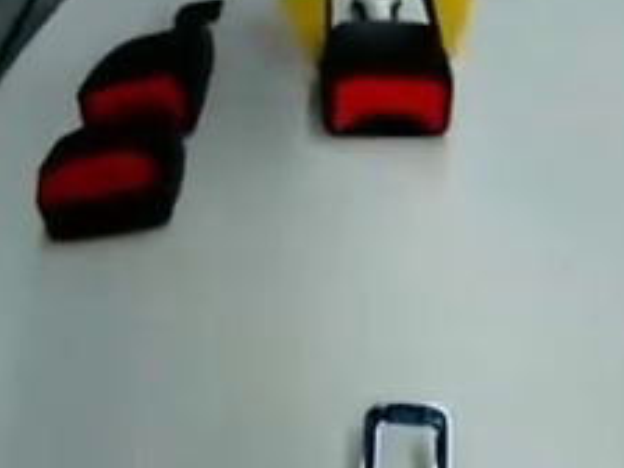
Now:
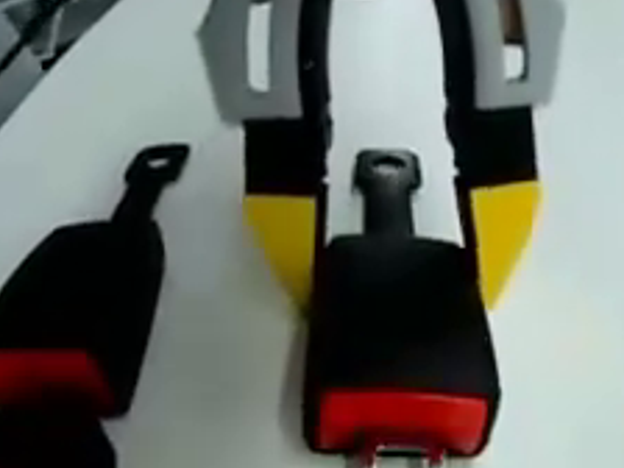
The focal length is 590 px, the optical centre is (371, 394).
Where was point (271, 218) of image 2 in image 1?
[297, 2]
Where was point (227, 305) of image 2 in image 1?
[261, 77]
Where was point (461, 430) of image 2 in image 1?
[429, 110]
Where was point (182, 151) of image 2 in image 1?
[217, 3]
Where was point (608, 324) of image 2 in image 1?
[548, 85]
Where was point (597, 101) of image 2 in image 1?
out of view
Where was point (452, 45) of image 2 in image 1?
out of view
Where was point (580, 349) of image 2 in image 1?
[525, 96]
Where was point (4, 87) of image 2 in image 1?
out of view
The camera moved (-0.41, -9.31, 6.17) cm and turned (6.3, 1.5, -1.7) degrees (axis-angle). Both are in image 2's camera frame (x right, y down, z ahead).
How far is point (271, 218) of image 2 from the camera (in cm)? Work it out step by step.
In image 1: (297, 2)
Lens distortion: too large to triangulate
Estimated depth: about 16.2 cm
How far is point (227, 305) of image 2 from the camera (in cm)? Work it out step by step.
In image 1: (261, 77)
Lens distortion: too large to triangulate
Estimated depth: about 20.1 cm
